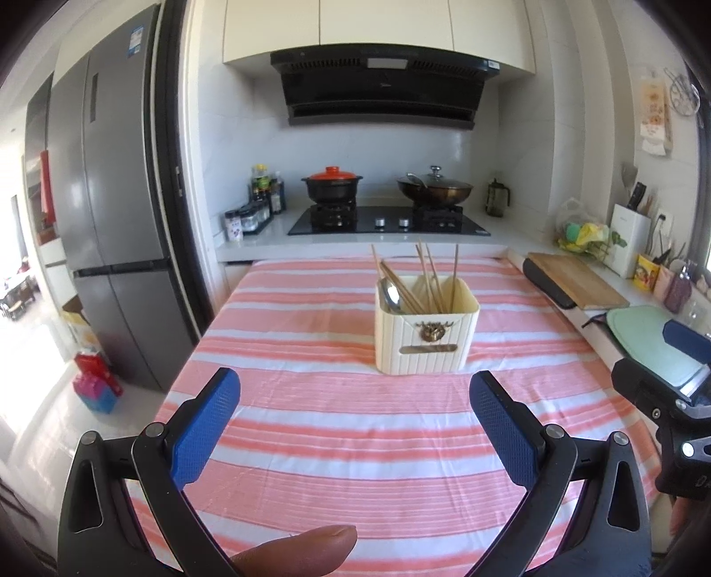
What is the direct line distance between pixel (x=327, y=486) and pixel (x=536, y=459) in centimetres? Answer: 30.1 centimeters
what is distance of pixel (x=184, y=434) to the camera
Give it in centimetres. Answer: 6.4 centimeters
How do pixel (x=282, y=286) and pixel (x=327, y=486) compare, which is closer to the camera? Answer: Pixel (x=327, y=486)
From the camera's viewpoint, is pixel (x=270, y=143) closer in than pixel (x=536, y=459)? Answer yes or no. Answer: No
